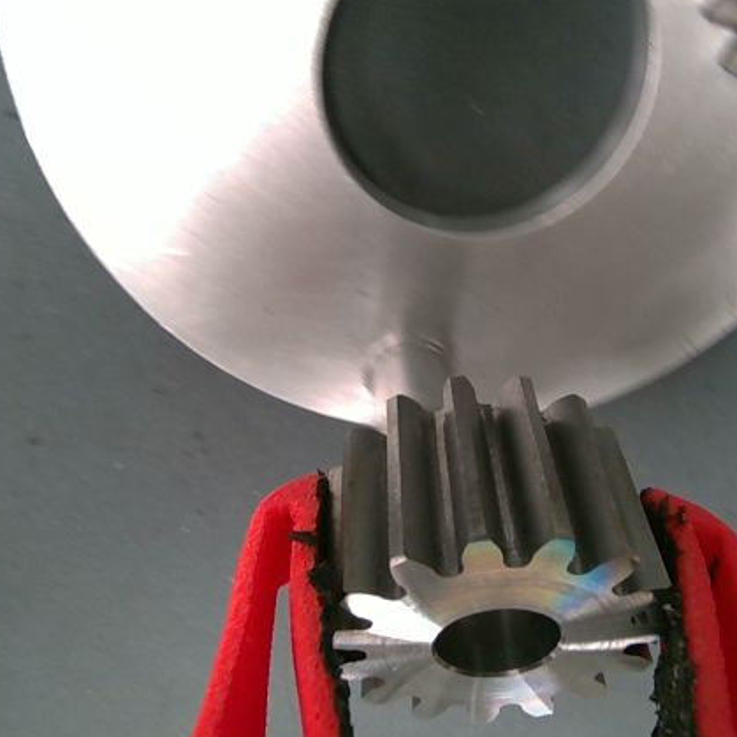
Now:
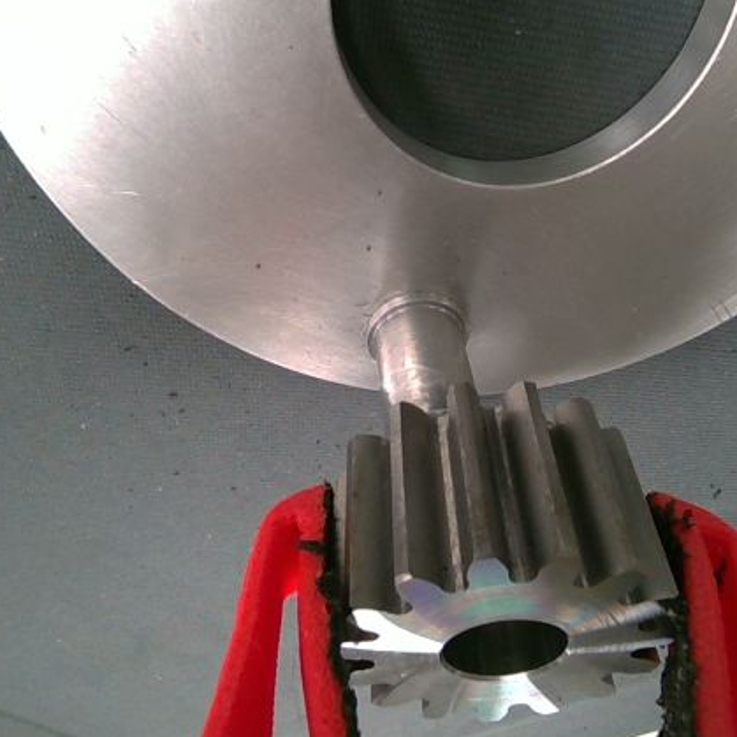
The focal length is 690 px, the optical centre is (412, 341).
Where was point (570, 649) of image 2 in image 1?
on the gripper
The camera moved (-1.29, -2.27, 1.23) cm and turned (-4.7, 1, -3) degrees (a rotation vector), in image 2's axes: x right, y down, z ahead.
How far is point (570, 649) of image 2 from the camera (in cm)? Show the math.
Match in image 1: it moves with the camera, so can't triangulate
Estimated depth ≈ 8.3 cm
